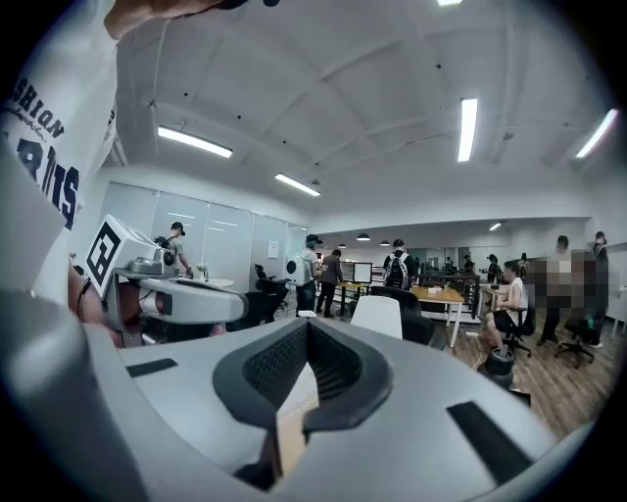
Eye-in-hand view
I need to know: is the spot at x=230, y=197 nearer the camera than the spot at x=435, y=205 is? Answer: No.
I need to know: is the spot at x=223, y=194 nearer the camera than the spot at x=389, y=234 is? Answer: Yes.
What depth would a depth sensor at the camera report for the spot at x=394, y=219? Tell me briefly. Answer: The distance between the lens and the spot at x=394, y=219 is 3.17 meters.
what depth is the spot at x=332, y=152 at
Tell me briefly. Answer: Looking through the camera, the spot at x=332, y=152 is about 2.98 meters away.
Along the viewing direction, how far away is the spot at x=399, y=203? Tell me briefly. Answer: In this image, the depth of the spot at x=399, y=203 is roughly 3.12 meters.
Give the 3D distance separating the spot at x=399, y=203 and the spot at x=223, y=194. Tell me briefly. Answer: From the spot at x=399, y=203 to the spot at x=223, y=194 it is 4.07 meters.
